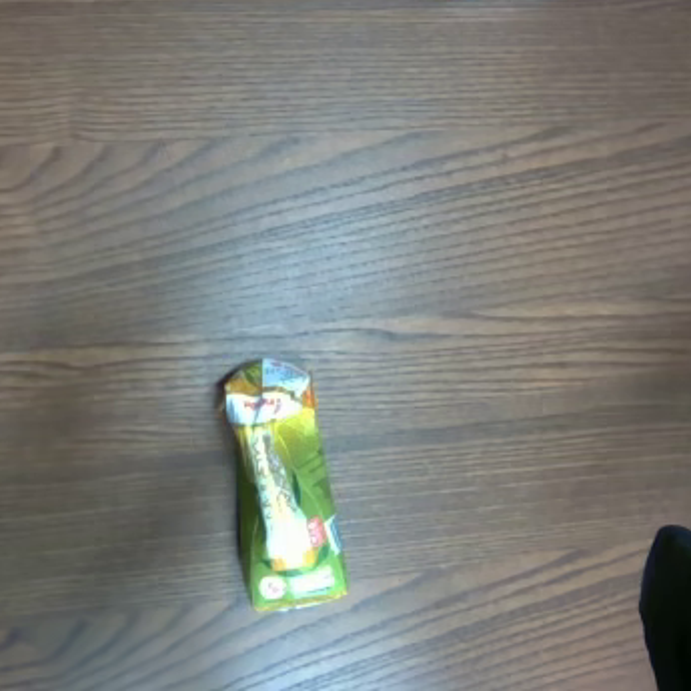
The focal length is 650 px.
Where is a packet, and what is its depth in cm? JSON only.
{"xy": [289, 539], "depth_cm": 35.6}
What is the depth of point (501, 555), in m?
0.423
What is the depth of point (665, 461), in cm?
44.1
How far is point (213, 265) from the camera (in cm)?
40.2
